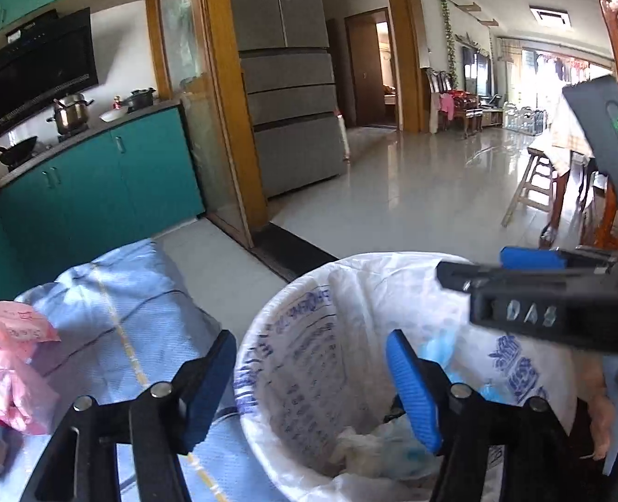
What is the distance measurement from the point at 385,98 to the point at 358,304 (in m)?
5.437

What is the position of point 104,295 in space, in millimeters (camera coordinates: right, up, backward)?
(-252, -52, -282)

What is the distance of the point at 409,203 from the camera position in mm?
1628

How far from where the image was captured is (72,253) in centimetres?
126.2

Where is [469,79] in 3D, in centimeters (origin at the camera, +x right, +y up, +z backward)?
(289.4, 314.8, -385.9)

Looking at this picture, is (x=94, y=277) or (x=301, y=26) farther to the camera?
(x=301, y=26)

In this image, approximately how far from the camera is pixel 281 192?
6.079 feet

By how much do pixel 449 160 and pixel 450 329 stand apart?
2.537 meters

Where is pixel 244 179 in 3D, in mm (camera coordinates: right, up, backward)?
(-316, 355, -1356)

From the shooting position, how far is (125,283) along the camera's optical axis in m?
0.302

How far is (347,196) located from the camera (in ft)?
5.901

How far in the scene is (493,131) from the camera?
3.968 meters

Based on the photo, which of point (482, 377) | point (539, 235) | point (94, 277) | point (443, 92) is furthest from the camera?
point (443, 92)

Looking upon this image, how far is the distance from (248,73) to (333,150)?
847 millimetres

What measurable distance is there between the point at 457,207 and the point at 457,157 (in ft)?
4.389

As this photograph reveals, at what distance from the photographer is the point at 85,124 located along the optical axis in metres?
1.237

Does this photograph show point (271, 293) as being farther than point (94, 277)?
Yes

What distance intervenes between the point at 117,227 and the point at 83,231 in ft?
0.746

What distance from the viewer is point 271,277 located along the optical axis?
114.6cm

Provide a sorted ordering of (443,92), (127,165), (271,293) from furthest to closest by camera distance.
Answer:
(443,92) > (127,165) > (271,293)

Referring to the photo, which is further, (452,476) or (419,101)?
(419,101)

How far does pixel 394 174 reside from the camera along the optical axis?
2.093 meters

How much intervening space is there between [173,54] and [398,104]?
3.360 meters
